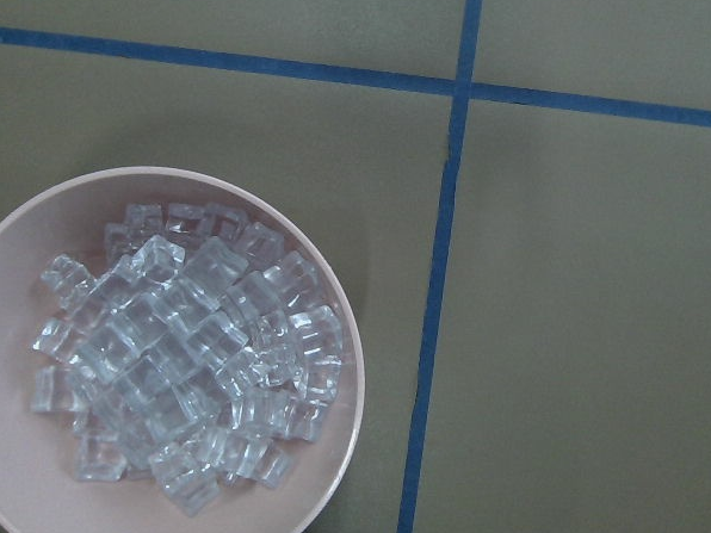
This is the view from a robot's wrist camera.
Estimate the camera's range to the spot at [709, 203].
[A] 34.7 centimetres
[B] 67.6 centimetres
A
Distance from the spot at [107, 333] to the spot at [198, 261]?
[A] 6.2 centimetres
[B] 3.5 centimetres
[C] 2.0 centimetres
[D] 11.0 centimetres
A
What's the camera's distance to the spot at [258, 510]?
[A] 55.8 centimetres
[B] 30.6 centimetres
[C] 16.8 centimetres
B
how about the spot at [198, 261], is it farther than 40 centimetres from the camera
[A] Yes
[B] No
B
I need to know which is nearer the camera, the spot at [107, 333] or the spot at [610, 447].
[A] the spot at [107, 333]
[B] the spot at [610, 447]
A
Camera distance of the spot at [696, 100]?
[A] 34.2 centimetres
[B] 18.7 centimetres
A
